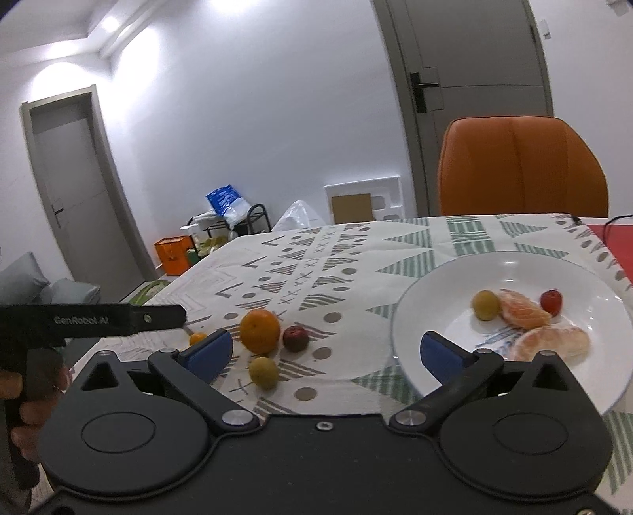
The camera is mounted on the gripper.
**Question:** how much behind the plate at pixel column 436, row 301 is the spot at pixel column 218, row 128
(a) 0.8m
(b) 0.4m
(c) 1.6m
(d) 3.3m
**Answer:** c

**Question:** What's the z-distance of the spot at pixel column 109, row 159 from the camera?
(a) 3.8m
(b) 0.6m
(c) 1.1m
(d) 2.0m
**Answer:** d

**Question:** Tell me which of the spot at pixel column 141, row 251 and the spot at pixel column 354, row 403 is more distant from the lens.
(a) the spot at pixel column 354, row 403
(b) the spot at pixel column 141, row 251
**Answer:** b

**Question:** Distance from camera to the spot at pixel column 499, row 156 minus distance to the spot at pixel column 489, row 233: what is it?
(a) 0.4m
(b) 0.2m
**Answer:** b

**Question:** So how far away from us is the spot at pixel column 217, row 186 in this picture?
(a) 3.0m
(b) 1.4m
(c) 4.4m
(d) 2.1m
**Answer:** d

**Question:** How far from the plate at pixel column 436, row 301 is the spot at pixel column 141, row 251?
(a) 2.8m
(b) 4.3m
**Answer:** a

